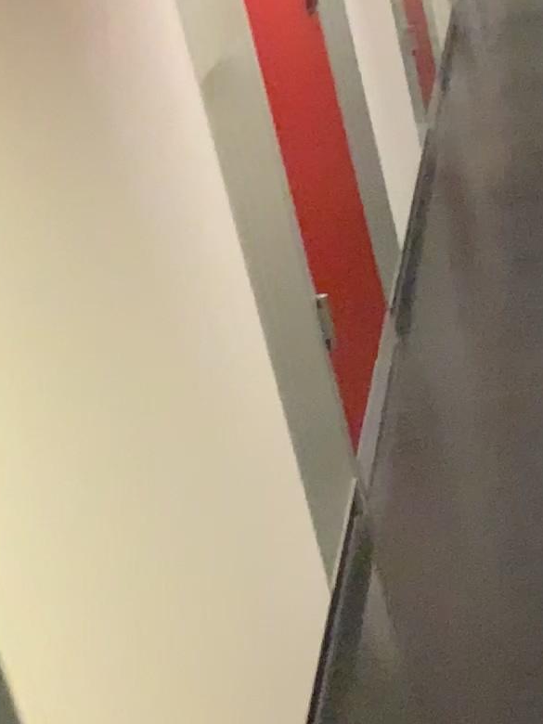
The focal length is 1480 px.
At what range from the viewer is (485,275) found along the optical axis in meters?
4.42

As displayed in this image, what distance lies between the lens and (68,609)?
152 centimetres

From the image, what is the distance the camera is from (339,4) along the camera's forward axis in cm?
404

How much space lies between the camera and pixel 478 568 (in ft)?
9.41

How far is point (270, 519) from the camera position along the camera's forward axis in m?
2.42

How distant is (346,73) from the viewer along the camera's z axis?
13.0 ft

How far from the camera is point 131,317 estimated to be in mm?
1869

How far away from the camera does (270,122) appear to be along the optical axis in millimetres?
3008

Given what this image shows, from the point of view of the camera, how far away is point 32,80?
164 centimetres
